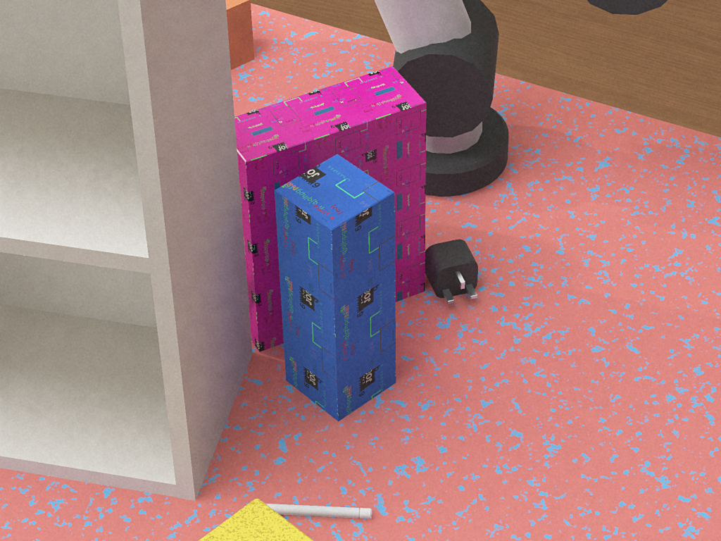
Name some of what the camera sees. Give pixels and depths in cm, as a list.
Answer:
- box (337, 284): 153.5 cm
- charger (451, 270): 172.9 cm

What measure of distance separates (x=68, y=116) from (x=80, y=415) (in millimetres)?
264

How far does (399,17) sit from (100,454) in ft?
1.601

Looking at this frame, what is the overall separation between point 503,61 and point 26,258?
2015mm

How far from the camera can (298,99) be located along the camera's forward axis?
1.619m

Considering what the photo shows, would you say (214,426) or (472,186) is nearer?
(214,426)

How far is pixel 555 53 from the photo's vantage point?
3600mm

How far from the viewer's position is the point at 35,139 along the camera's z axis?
4.952 ft

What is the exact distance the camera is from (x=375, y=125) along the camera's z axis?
1.602 metres

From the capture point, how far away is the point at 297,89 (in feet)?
6.544

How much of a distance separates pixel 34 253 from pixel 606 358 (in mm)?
537

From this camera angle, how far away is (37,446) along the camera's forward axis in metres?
1.600

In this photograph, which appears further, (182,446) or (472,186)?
(472,186)

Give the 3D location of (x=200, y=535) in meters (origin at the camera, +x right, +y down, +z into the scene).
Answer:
(-0.129, 0.213, 1.546)

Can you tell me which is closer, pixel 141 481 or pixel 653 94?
pixel 141 481

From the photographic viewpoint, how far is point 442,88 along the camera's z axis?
1.783 metres

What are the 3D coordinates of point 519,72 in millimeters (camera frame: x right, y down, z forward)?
(295, -366, 3555)

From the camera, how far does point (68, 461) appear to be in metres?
1.588
